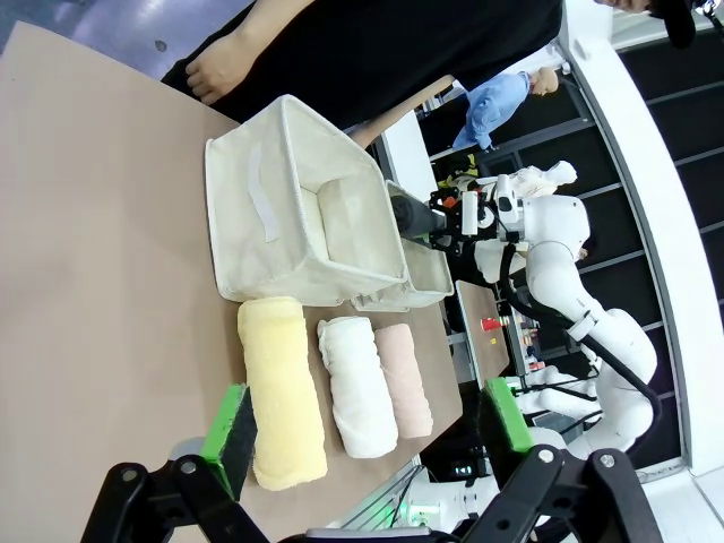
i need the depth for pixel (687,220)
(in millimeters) 3279mm
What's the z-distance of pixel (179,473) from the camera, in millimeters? 92mm
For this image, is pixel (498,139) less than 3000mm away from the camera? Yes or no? no
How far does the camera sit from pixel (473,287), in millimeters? 2372mm
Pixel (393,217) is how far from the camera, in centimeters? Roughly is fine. 67cm
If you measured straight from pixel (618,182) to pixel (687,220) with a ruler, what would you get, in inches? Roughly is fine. 36in
